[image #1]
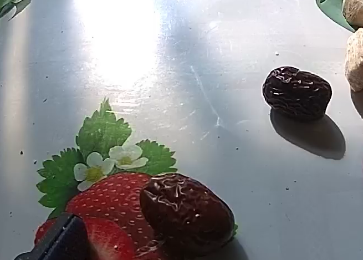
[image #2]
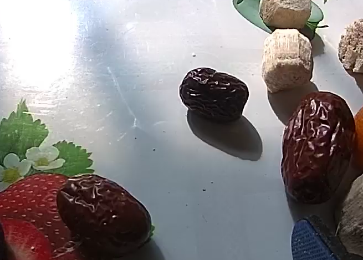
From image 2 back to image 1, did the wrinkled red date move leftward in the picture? no
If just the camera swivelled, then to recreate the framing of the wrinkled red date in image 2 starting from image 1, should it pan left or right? right
